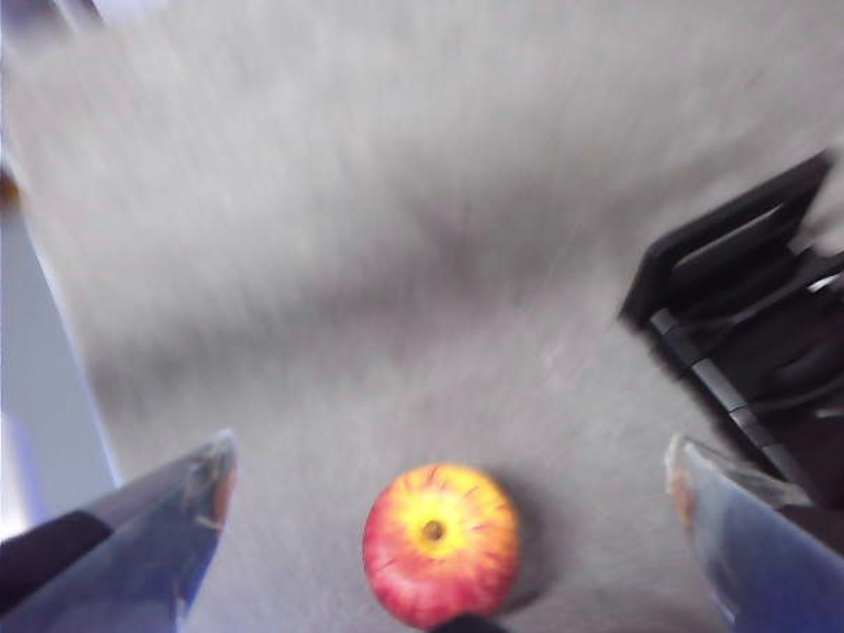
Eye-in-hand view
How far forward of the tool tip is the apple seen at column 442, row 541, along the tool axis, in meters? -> about 0.100 meters
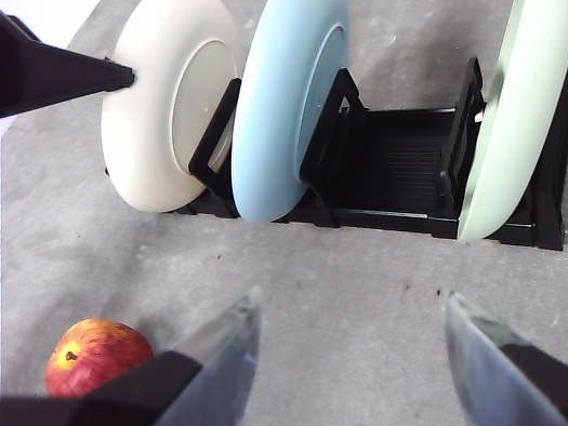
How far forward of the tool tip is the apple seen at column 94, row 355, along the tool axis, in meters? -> about 0.197 meters
